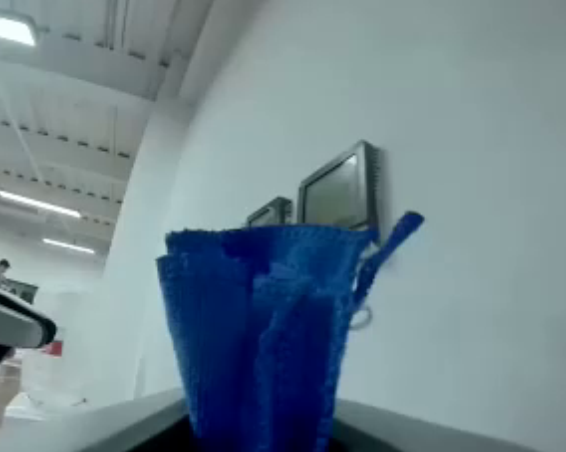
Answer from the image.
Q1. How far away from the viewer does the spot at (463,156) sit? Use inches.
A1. 6.7 in from the camera.

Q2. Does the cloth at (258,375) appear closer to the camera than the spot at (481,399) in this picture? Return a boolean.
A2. true

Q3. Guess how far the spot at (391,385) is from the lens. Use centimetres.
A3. Estimated at 16.6 cm.

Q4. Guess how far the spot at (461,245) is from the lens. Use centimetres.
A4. The depth is 15.7 cm.

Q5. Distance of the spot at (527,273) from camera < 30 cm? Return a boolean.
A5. true

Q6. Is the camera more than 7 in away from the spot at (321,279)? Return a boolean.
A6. false

